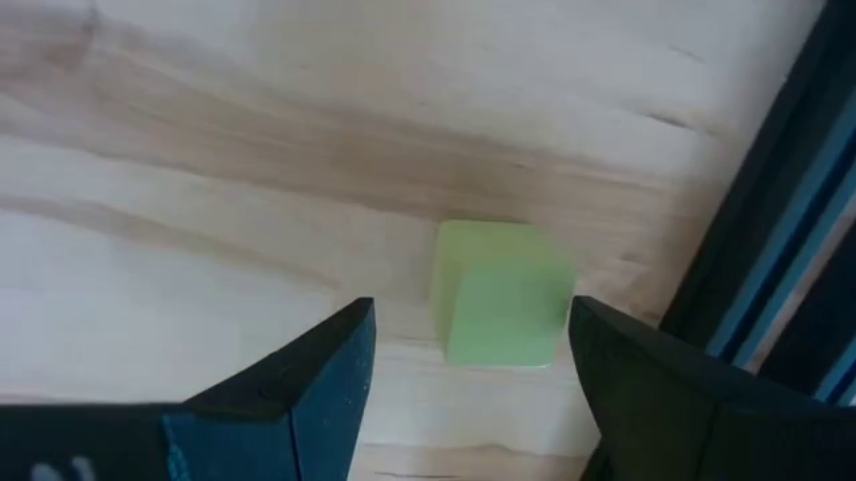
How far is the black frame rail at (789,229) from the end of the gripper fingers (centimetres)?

9.6 cm.

